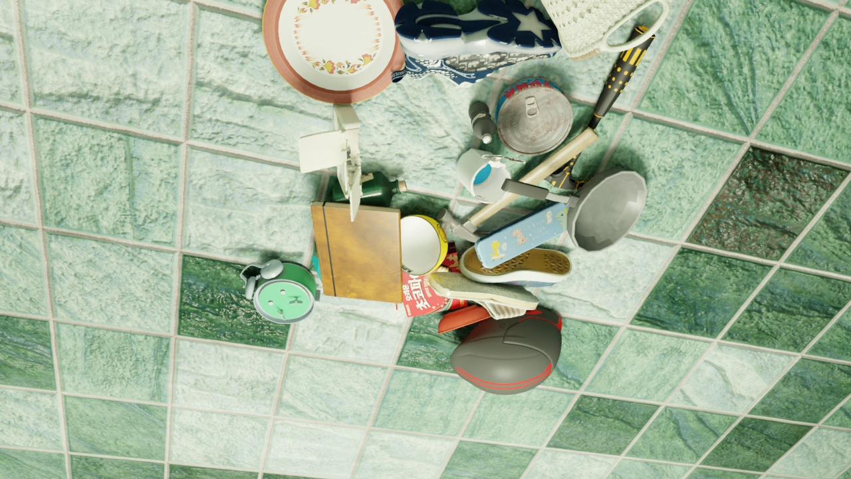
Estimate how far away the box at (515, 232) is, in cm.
118.0
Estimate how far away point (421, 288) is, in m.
1.263
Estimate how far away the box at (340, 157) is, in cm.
100.9
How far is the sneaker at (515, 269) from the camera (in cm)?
125.9
